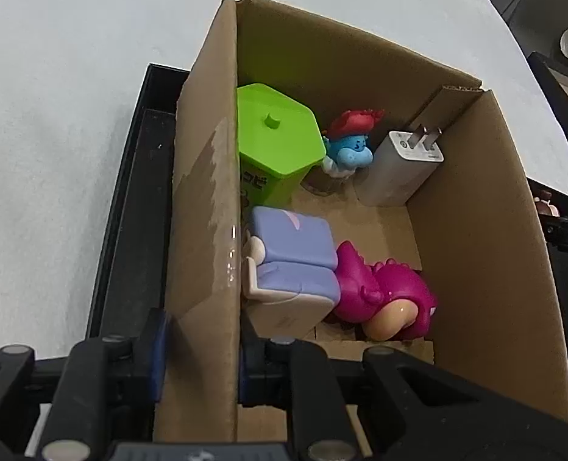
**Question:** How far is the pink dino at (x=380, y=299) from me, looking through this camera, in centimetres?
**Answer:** 20.8

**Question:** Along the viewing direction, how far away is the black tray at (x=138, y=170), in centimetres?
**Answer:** 22.7

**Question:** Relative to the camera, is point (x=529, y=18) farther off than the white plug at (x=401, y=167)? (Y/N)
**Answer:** Y.

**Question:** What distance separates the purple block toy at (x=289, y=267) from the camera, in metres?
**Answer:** 0.181

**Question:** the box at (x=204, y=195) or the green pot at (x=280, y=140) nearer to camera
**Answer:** box

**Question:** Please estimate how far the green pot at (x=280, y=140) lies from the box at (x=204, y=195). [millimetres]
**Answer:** 62

